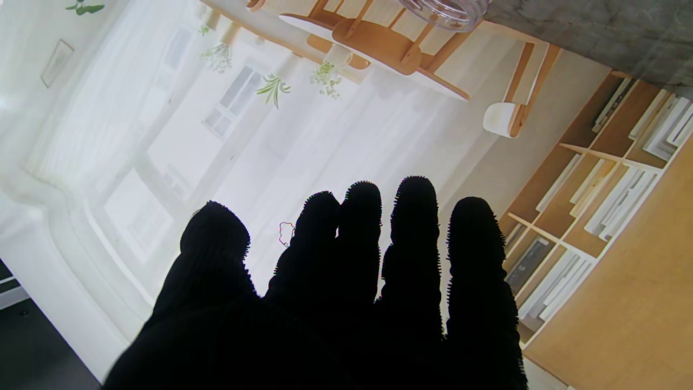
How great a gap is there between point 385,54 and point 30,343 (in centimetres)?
276.1

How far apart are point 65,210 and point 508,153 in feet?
3.230

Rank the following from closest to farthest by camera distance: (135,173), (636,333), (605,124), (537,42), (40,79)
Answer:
(636,333)
(605,124)
(537,42)
(135,173)
(40,79)

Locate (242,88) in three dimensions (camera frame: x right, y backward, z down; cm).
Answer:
(-19.1, -59.0, -22.2)

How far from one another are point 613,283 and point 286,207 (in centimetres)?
44.3

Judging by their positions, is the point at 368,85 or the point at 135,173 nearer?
the point at 368,85

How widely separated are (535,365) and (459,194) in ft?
0.739

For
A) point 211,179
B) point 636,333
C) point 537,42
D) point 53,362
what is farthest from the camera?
point 53,362

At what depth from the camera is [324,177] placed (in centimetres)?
48.3

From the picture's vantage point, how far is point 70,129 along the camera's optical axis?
0.749 m

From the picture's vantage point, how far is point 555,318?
1.144 ft

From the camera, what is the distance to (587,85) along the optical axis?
0.382m

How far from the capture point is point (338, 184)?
0.472 m

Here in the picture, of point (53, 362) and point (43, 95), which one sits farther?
point (53, 362)

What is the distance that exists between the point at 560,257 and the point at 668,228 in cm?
11.5

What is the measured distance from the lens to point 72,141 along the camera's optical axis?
0.745m

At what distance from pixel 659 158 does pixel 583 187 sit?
0.087m

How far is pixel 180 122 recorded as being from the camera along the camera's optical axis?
2.092 feet

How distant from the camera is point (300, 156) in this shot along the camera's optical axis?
504mm

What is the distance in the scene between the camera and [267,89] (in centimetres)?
56.1

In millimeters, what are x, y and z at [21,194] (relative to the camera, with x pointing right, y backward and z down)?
(-868, -794, -12)

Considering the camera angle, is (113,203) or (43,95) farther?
(43,95)

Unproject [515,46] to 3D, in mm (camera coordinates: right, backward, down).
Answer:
(254, -420, -218)
